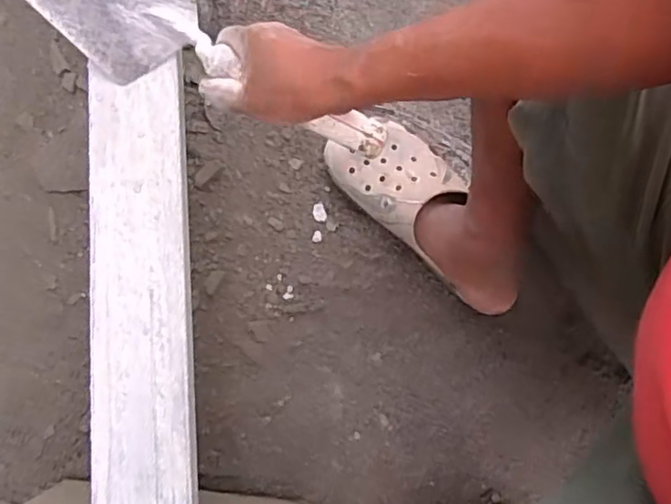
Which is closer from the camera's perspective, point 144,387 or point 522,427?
point 144,387

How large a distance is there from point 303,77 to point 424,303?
1.257 feet

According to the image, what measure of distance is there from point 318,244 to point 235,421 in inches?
8.84

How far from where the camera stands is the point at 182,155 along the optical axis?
20.29 inches

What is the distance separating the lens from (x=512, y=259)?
0.650 metres

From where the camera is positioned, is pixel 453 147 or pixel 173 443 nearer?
pixel 173 443

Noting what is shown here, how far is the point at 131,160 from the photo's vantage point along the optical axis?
0.508m

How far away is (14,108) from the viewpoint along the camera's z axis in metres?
0.727

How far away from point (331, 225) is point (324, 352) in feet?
0.499

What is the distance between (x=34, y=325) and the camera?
2.286 feet

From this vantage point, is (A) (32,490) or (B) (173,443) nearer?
(B) (173,443)

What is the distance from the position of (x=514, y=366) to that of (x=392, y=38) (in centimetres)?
46.0

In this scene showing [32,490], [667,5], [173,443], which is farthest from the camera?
[32,490]

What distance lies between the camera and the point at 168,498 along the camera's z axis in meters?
0.478

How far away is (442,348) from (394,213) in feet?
0.581

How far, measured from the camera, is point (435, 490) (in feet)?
2.347

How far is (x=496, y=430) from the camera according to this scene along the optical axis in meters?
0.721

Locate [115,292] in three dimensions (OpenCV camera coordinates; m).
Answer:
(-0.180, 0.032, 0.491)

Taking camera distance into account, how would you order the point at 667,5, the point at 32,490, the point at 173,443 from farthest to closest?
1. the point at 32,490
2. the point at 173,443
3. the point at 667,5

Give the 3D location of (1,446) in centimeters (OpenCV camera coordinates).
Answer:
(-37.3, 21.5, 67.7)

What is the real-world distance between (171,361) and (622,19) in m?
0.393

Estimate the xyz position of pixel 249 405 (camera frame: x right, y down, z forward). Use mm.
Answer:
(-99, 174, 704)

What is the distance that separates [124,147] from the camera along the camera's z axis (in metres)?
0.510
